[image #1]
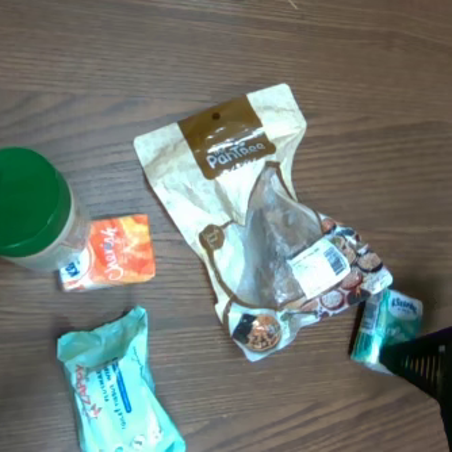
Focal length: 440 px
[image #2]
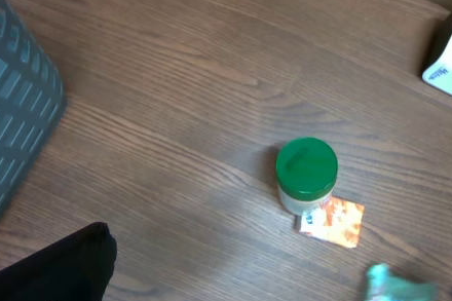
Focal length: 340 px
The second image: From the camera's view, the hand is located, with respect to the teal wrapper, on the left.
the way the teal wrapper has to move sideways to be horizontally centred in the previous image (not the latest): right.
